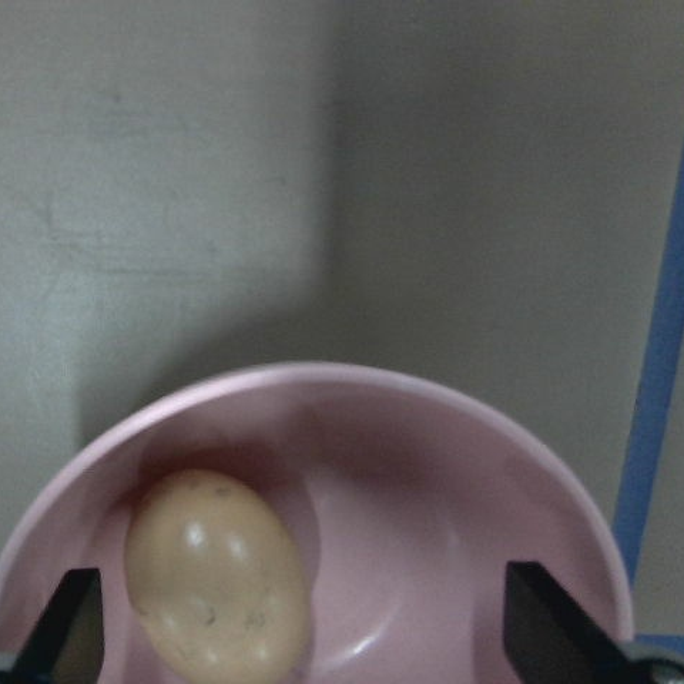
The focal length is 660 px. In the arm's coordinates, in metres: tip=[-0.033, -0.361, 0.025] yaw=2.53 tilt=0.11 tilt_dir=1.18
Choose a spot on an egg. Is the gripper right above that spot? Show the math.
Egg: at (215, 576)
Spot straight below the gripper: (297, 580)
Gap right in the picture ≈ -0.020 m
Gap up in the picture ≈ 0.006 m
Picture right, in the arm's axes = (cos(yaw), sin(yaw)) = (cos(2.53), sin(2.53)) = (-0.819, 0.574)
Picture up, in the arm's axes = (-sin(yaw), cos(yaw)) = (-0.574, -0.819)
Move = gap right × picture right + gap up × picture up = -0.020 × (-0.819, 0.574) + 0.006 × (-0.574, -0.819) = (0.013, -0.016) m
Goal = tip + move = (-0.033, -0.361) + (0.013, -0.016) = (-0.020, -0.377) m
Length of the move = √(0.013² + (-0.016)²) = 0.021 m
Lined up (within 0.02 m)? 0.021 ≥ 0.02, so no
